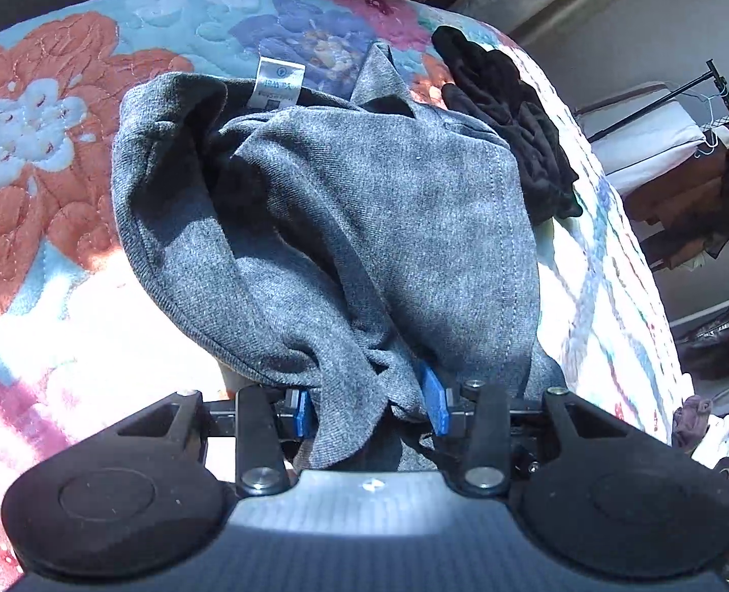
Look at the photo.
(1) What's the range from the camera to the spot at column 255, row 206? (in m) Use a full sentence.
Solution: The distance from the camera to the spot at column 255, row 206 is 0.132m.
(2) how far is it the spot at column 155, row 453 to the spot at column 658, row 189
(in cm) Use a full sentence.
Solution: As the crow flies, the spot at column 155, row 453 to the spot at column 658, row 189 is 131.8cm.
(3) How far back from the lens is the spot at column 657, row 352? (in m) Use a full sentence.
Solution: The z-distance from the camera to the spot at column 657, row 352 is 0.608m.
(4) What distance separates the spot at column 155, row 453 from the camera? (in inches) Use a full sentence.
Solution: The estimated depth of the spot at column 155, row 453 from the camera is 2.4in.
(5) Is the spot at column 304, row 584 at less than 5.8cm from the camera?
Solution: Yes.
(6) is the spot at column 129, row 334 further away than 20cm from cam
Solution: No.
